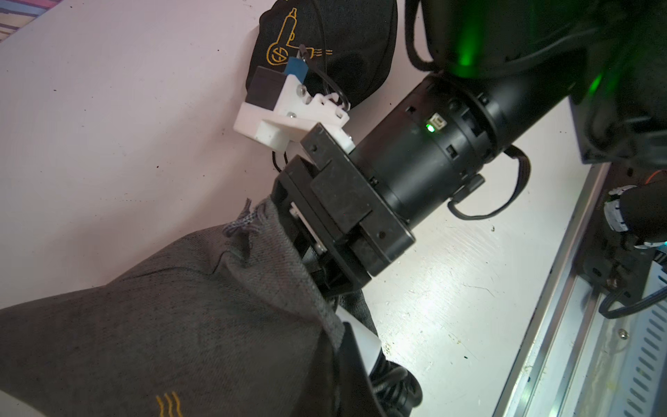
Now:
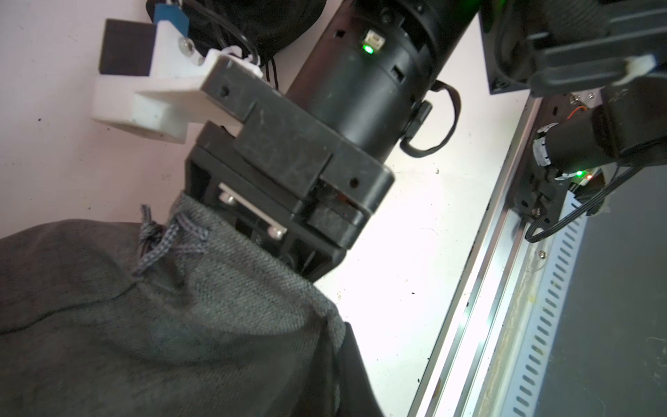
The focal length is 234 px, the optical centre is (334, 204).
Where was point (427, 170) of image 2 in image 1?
[482, 227]
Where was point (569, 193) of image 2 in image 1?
[654, 264]
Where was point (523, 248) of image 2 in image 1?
[597, 323]
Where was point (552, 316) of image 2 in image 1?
[640, 412]
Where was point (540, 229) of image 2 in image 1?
[619, 304]
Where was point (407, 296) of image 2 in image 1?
[460, 360]
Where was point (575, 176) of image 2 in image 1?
[662, 246]
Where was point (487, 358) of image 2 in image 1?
out of view
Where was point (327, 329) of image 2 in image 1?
on the gripper
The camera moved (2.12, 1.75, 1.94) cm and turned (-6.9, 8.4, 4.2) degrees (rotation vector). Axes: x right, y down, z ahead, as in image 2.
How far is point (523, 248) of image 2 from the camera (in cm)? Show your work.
In image 1: (597, 323)
Lens distortion: small, but non-square pixels can throw off triangulation
Depth by eye ≈ 28.8 cm
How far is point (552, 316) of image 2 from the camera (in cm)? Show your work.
In image 1: (640, 412)
Lens distortion: small, but non-square pixels can throw off triangulation
Depth by eye ≈ 28.0 cm
